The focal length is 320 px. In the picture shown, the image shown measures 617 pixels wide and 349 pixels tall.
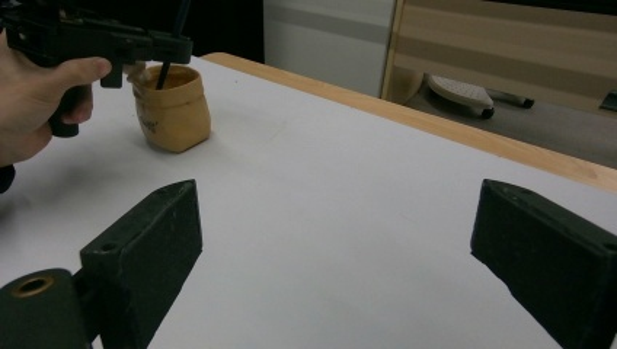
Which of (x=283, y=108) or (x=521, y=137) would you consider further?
(x=521, y=137)

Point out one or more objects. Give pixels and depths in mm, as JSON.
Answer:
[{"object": "small tan cup", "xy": [173, 109], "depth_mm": 330}]

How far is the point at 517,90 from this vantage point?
1242 millimetres

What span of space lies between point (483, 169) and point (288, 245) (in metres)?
0.243

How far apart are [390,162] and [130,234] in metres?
0.324

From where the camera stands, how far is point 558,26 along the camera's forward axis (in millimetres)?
1073

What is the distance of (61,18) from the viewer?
24.4 centimetres

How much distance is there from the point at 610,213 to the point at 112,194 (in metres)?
0.482

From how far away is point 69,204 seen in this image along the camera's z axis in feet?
0.955

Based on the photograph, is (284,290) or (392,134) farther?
(392,134)

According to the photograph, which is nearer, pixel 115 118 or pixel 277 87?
pixel 115 118

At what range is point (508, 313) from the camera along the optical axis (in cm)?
22.0

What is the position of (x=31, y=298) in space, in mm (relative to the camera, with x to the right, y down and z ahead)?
(-47, 21, 54)

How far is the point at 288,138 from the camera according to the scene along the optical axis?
1.287 ft

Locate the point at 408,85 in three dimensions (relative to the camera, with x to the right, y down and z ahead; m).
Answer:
(0.573, -0.511, 1.785)

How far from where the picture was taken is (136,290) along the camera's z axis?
6.3 cm

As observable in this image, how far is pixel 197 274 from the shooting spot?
0.237 m

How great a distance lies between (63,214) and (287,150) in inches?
8.88
